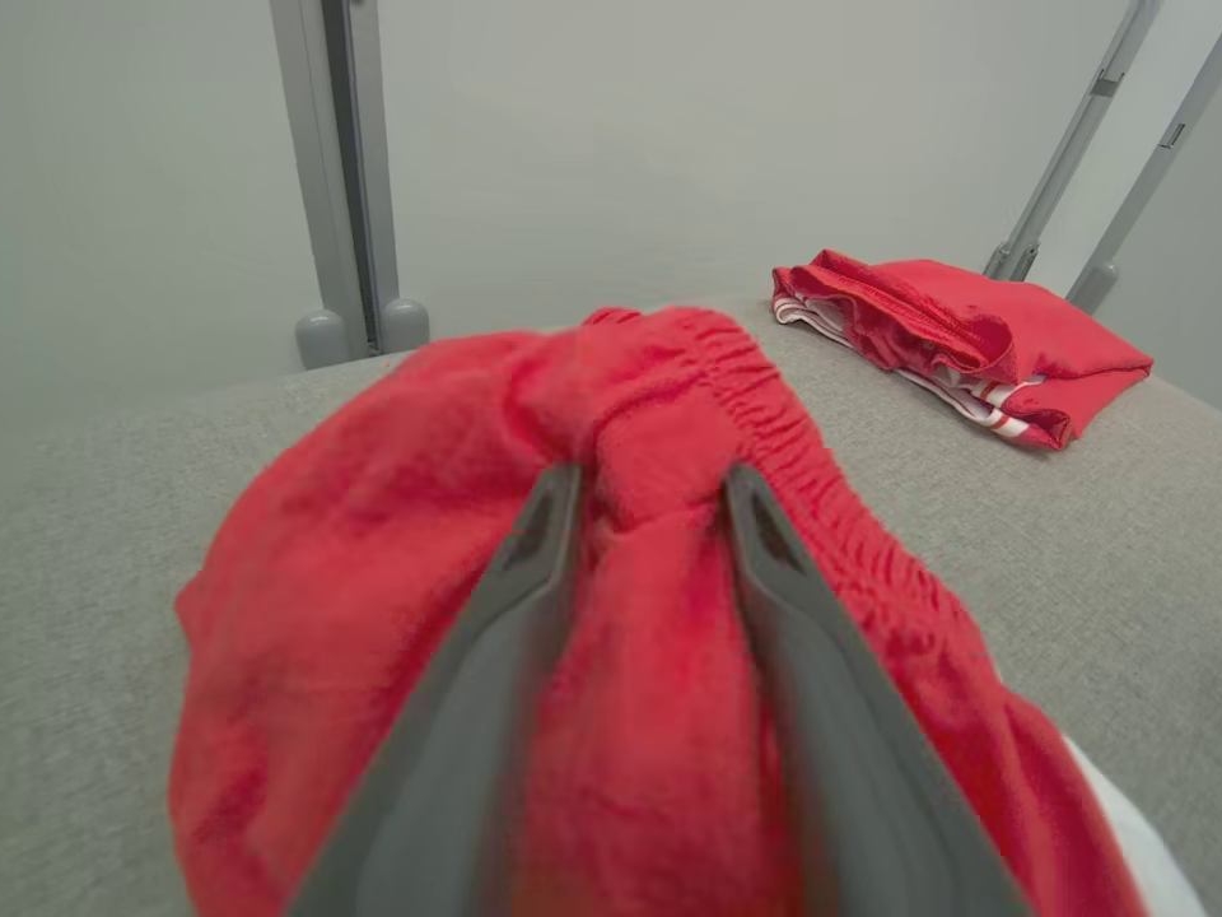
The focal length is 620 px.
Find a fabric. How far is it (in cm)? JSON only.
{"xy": [976, 335], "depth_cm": 32.2}
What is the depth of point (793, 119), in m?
0.650
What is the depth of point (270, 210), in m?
0.451
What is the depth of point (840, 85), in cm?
65.4
